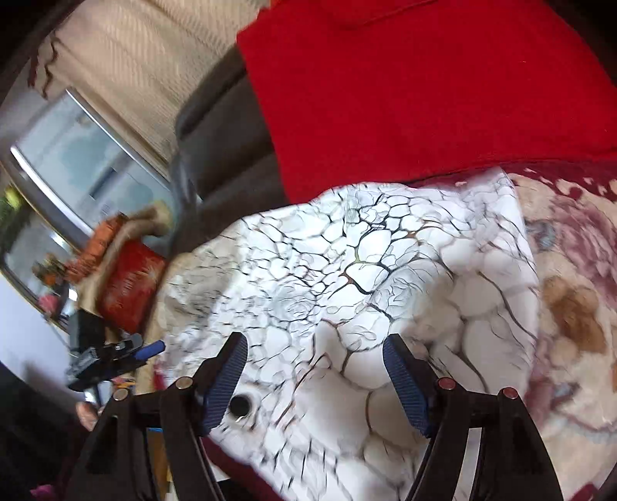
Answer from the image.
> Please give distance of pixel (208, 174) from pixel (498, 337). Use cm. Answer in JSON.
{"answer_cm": 72.8}
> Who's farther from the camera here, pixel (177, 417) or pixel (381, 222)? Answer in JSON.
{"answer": "pixel (381, 222)"}
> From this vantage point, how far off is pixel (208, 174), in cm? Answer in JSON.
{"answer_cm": 60.7}
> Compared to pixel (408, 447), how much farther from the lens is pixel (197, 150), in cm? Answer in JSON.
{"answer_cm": 47.9}
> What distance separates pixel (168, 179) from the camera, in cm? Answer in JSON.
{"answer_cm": 95.4}
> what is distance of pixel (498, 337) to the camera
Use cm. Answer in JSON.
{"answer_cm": 11.2}
